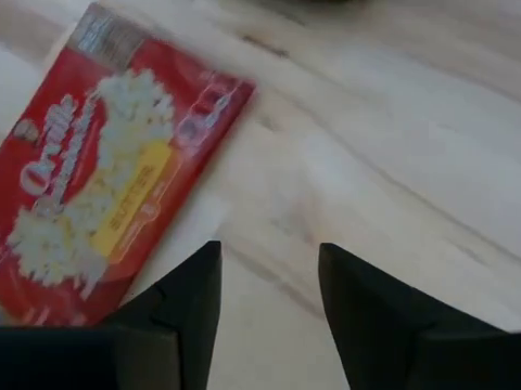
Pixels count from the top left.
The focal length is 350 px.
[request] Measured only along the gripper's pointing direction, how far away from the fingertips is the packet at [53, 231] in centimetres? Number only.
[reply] 6.6
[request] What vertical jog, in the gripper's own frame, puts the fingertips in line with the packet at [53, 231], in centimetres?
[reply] down 2.4
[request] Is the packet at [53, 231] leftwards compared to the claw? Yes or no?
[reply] yes
